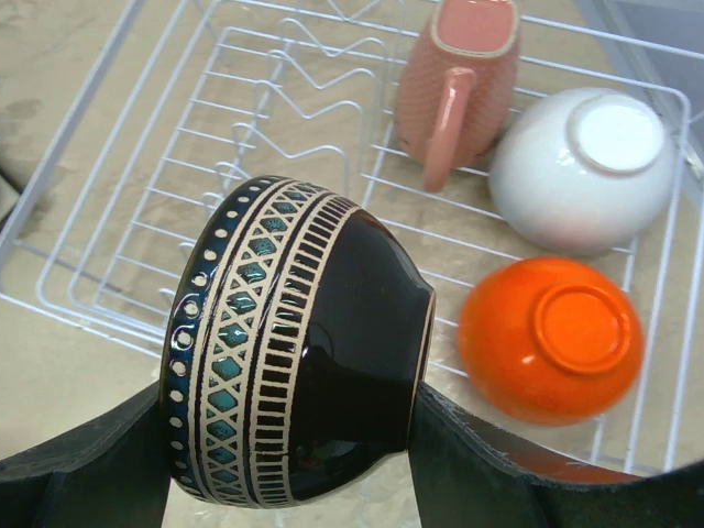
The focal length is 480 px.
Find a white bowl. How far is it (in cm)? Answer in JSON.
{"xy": [581, 171], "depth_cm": 29.2}
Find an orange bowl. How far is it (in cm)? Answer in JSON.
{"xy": [552, 341], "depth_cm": 26.4}
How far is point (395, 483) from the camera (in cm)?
33.0
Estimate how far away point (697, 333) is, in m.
0.338
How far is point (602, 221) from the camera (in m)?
0.299
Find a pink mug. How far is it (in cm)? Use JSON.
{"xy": [454, 94], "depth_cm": 28.1}
